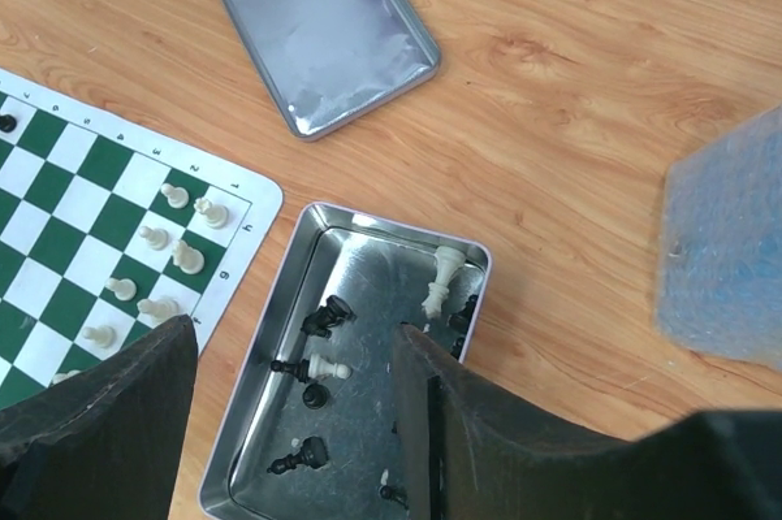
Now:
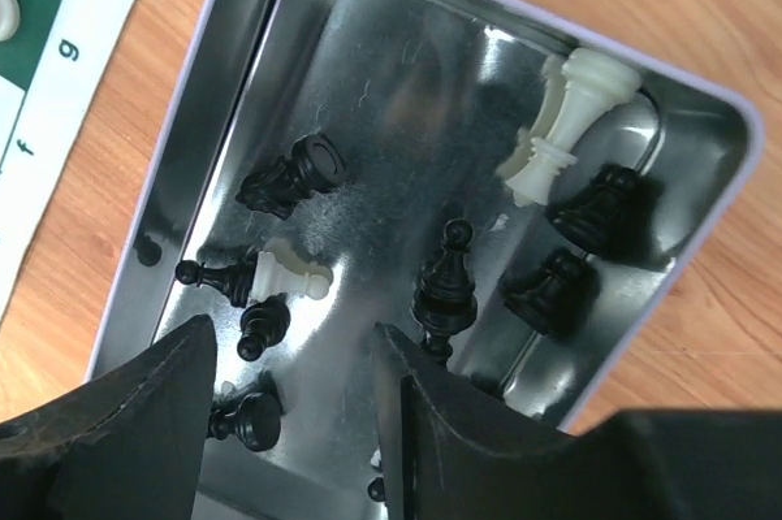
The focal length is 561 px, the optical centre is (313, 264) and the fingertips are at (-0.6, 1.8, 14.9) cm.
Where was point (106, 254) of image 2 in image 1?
[231, 372]
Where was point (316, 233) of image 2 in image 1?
[340, 344]
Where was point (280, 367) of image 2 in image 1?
[324, 423]
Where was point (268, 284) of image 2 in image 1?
[316, 369]
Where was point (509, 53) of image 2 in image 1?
[416, 255]
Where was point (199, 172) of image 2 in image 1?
[280, 325]
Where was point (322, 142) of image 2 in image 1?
[339, 298]
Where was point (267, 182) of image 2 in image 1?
[315, 318]
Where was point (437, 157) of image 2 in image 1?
[392, 301]
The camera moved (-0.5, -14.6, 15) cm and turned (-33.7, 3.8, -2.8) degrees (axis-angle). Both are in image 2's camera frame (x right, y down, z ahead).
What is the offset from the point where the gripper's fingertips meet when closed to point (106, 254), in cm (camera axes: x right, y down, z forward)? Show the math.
Match in image 1: (231, 372)
Lens distortion: small
Corrected for the turn = (231, 372) rotated by (33.7, -3.8, 2.8) degrees = (188, 22)
Parallax in y = 22 - 254 = -232 px
Pixels from centre = 22 - 264 = -242 px
Depth = (focal length · move down - pixels from centre · move ahead) / parallax = (561 · (-14.6) - (-242) · 15) / (-232) = (-8190.6 - (-3630)) / (-232) = -4560.6 / (-232) = 19.7 cm
Right of the camera = (x - centre x) · depth / focal length = (106 - 313) · 19.7 / 561 = -7.3 cm
Down from the camera = (y - centre y) · depth / focal length = (254 - 264) · 19.7 / 561 = -0.4 cm
Offset = (right, down, depth) - fingertips = (-7.3, -0.4, 19.7) - (-0.6, 1.8, 14.9) = (-6.7, -2.2, 4.8) cm
Between the fingers? no
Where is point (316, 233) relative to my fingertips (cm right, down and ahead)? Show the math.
Match in image 1: (340, 344)
Lens distortion: small
Corrected for the turn = (340, 344) rotated by (33.7, -3.8, 2.8) degrees = (307, -4)
Parallax in y = -4 - 233 = -237 px
Pixels from centre = -4 - 264 = -268 px
Depth = (focal length · move down - pixels from centre · move ahead) / parallax = (561 · (-14.6) - (-268) · 15) / (-237) = (-8190.6 - (-4020)) / (-237) = -4170.6 / (-237) = 17.6 cm
Right of the camera = (x - centre x) · depth / focal length = (316 - 313) · 17.6 / 561 = 0.1 cm
Down from the camera = (y - centre y) · depth / focal length = (233 - 264) · 17.6 / 561 = -1.0 cm
Offset = (right, down, depth) - fingertips = (0.1, -1.0, 17.6) - (-0.6, 1.8, 14.9) = (0.7, -2.8, 2.7) cm
Between the fingers? no
